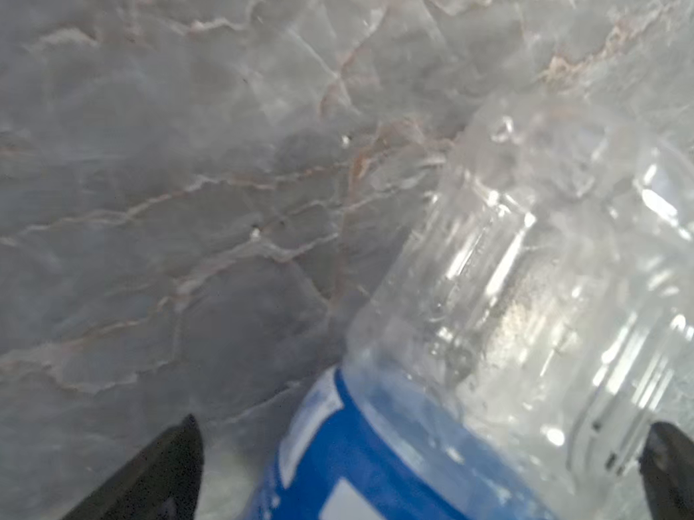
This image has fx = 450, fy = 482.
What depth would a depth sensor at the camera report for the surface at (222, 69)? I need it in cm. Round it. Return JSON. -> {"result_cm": 12}
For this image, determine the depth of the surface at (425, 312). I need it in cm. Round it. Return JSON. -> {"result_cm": 14}
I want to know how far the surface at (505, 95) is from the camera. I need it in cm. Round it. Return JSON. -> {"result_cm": 13}
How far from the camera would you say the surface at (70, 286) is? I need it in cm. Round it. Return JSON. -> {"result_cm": 12}
